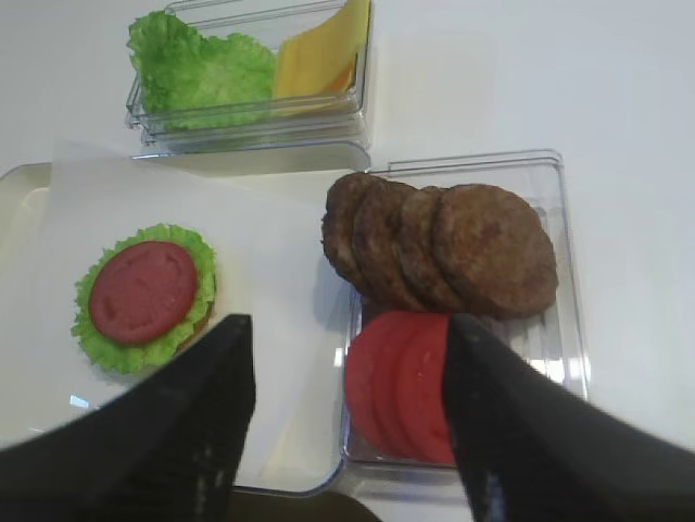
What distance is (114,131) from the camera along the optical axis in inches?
20.57

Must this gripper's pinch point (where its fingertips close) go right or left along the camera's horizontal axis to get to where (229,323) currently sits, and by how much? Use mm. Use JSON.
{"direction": "left", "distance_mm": 25}

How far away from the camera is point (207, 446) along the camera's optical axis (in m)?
0.089

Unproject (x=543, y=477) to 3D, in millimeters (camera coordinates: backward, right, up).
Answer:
(-65, 24, -28)

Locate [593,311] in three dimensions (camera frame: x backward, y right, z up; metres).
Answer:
(-0.342, 0.155, -0.043)

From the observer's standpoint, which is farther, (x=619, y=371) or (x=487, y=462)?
(x=619, y=371)

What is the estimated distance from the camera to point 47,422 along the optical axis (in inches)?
15.53

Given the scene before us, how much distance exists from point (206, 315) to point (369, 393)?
0.154m

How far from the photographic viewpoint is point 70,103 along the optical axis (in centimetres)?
56.1

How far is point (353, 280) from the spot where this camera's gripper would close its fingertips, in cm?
20.3

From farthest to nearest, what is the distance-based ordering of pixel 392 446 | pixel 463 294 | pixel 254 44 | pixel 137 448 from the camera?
pixel 254 44 → pixel 463 294 → pixel 392 446 → pixel 137 448

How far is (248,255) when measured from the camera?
0.421m

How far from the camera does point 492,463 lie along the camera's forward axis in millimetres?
87

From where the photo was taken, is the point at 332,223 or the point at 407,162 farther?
the point at 407,162

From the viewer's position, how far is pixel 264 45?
507 millimetres

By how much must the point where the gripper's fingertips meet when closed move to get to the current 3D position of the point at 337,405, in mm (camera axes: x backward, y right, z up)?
(-228, -8, -81)

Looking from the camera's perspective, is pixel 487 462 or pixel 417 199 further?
pixel 417 199

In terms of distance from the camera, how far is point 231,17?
529mm

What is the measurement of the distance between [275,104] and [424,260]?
17.3 centimetres

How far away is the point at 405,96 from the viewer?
0.460 m

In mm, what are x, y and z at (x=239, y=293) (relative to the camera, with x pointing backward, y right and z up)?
(-408, -85, -37)

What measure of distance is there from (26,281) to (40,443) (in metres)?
0.463

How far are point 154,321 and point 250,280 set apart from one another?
0.074m

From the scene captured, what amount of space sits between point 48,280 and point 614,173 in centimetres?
45.9

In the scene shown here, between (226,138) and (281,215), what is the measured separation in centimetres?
8.0

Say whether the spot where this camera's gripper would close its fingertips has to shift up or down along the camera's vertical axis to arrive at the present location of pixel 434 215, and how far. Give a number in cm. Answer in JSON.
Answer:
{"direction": "up", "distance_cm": 4.3}

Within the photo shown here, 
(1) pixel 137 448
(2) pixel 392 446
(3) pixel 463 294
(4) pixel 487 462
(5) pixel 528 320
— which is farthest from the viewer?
(5) pixel 528 320
